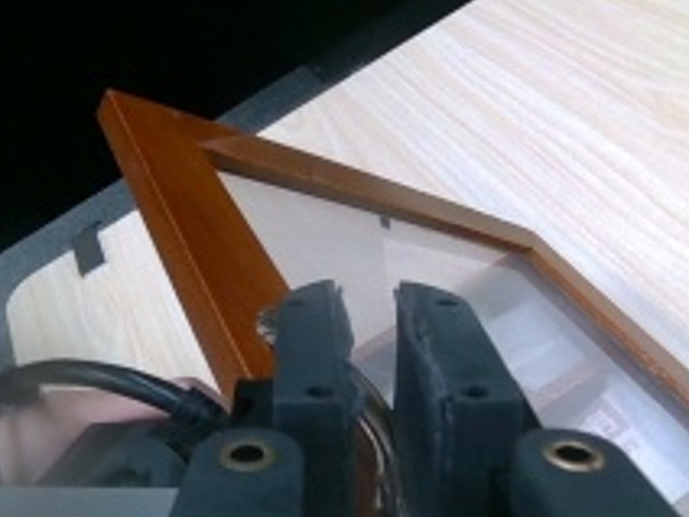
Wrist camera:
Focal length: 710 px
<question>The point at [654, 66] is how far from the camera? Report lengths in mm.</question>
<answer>440 mm.</answer>
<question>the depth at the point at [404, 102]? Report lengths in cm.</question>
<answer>50.0 cm.</answer>
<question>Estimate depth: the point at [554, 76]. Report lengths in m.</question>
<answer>0.464 m.</answer>
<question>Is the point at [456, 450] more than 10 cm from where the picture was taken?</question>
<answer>No.</answer>
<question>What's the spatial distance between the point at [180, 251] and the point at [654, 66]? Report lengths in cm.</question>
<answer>37.3 cm.</answer>
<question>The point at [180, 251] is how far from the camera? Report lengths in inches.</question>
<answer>6.5 in.</answer>
